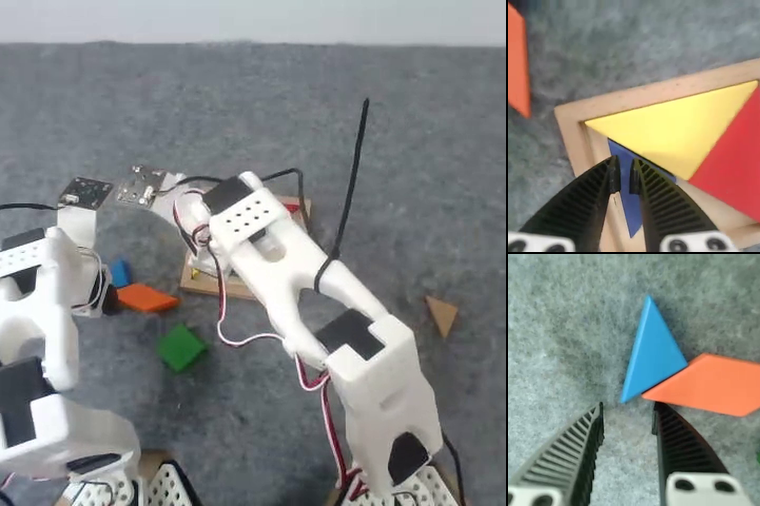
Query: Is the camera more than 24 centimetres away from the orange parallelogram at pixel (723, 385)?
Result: No
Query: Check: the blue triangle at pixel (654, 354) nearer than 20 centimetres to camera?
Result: Yes
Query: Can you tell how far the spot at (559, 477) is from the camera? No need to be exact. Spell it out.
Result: Eight centimetres
